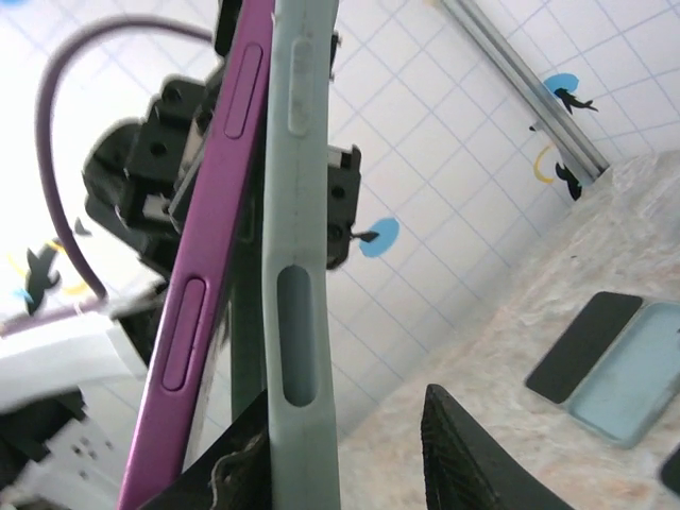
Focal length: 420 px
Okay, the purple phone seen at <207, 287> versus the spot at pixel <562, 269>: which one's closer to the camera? The purple phone seen at <207, 287>, it seems.
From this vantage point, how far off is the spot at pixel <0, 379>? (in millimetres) I'd say 315 mm.
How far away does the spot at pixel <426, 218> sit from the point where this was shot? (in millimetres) About 753 mm.
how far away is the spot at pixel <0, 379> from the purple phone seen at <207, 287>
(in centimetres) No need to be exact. Close to 35 cm.
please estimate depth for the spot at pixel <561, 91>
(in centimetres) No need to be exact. 71 cm.
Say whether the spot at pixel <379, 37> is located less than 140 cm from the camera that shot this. yep
